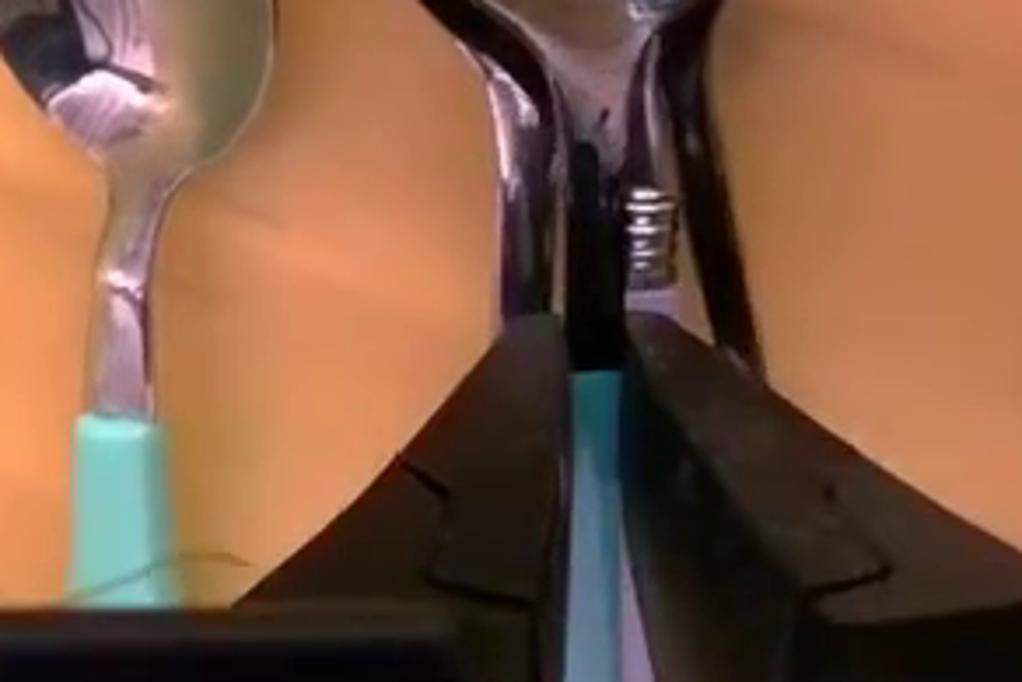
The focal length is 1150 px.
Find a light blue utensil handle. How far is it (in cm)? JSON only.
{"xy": [127, 575], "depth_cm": 13.8}
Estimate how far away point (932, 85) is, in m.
0.116
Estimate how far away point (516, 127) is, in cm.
11.8
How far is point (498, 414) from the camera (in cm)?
8.2
